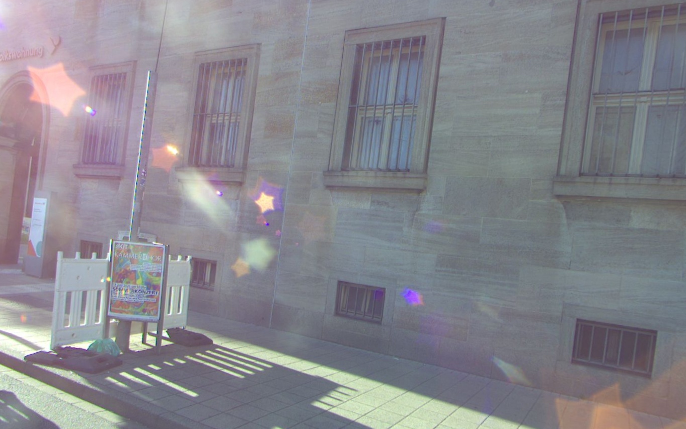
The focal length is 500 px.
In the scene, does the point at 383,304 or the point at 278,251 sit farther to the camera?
the point at 278,251

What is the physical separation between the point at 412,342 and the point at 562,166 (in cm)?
296

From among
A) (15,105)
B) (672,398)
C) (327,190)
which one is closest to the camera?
(672,398)

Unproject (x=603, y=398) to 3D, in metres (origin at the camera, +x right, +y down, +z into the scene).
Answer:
(3.04, 2.07, 5.84)

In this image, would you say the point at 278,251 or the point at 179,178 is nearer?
the point at 278,251

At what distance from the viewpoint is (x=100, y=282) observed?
5513 millimetres

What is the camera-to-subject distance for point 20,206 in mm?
14151

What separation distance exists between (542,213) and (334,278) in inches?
123

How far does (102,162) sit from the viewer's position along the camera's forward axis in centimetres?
1120

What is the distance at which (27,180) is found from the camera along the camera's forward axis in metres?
14.3

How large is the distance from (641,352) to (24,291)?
10343 millimetres

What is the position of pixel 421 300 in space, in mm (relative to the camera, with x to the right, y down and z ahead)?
(1106, 1187, 7049)

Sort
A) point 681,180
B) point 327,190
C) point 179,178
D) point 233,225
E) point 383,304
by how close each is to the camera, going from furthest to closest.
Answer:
point 179,178 > point 233,225 > point 327,190 > point 383,304 > point 681,180

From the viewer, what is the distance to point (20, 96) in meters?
13.4

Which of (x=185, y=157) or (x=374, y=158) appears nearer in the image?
(x=374, y=158)

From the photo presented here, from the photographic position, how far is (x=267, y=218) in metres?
8.51

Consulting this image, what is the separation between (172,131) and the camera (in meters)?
9.87

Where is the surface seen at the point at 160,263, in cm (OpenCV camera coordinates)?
(-214, 55, 568)

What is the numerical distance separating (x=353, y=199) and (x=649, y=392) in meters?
4.48

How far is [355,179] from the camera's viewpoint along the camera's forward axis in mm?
7669

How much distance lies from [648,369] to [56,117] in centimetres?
1278

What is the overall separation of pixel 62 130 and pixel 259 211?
6.39 metres

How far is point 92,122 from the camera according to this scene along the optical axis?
11.3 meters
